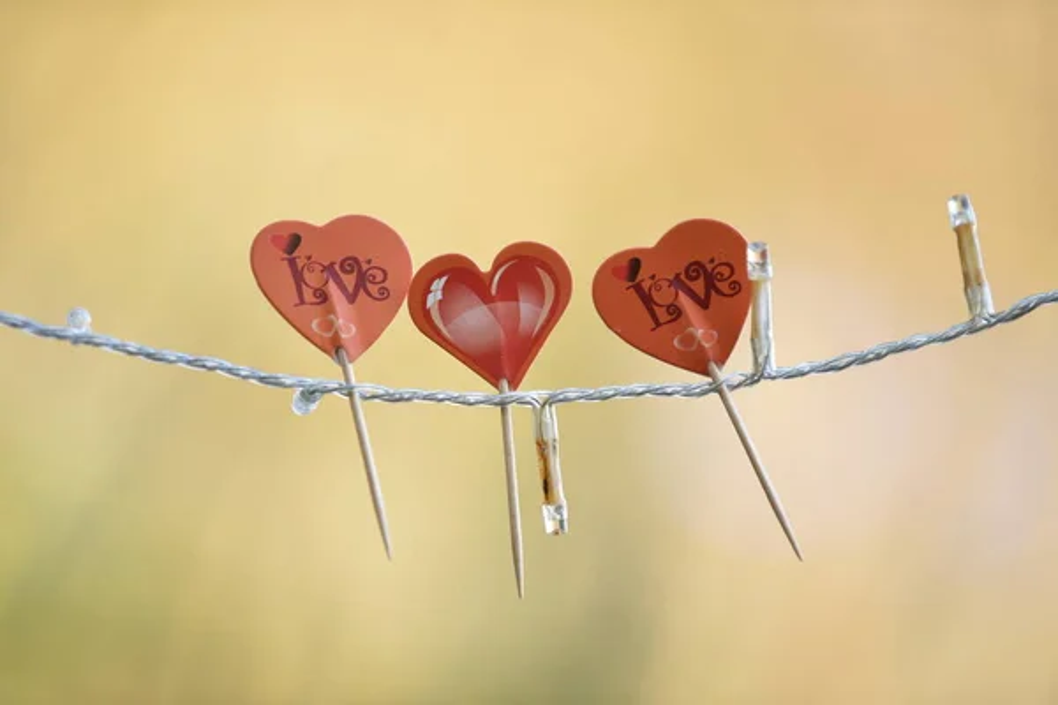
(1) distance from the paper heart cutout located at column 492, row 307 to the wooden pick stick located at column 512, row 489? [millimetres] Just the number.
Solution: 35
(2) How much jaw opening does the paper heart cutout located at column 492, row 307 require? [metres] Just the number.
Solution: 0.030
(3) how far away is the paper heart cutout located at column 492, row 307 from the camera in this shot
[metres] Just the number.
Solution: 0.274
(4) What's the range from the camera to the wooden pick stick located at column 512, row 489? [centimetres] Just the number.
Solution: 26.4
